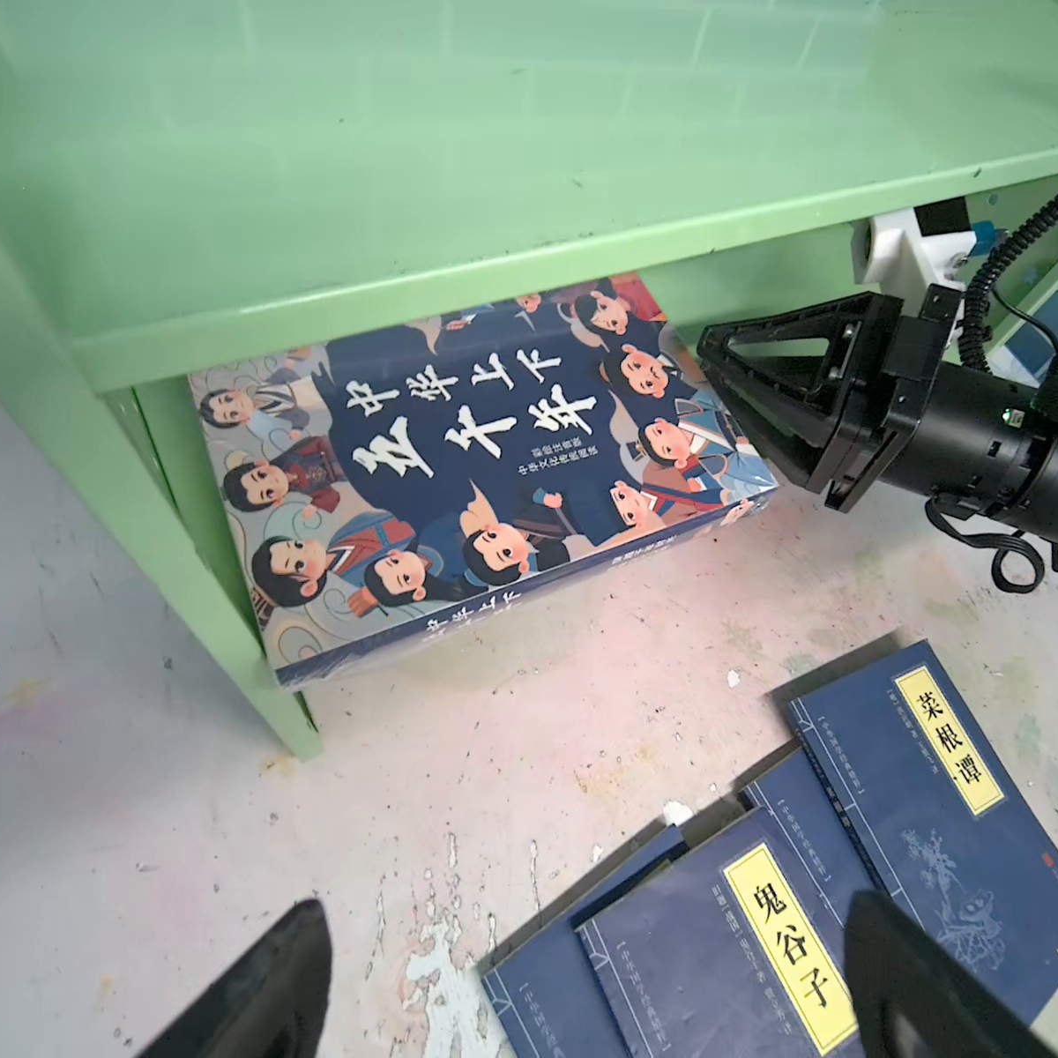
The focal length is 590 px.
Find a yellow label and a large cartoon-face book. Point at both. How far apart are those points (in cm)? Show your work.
Yellow label: at (964, 762), depth ≈ 40.3 cm
Large cartoon-face book: at (458, 457), depth ≈ 25.7 cm
Difference across the image ≈ 35.4 cm
Depth difference = 40.3 - 25.7 = 14.6 cm
Total distance = √(difference across the image² + depth difference²) = √(35.4² + 14.6²) = 38.3 cm
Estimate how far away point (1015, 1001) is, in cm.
34.6
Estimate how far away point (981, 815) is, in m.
0.388
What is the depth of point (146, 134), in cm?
12.6
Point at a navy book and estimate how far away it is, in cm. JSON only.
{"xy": [964, 857], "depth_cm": 37.3}
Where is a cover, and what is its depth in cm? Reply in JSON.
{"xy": [717, 949], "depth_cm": 31.7}
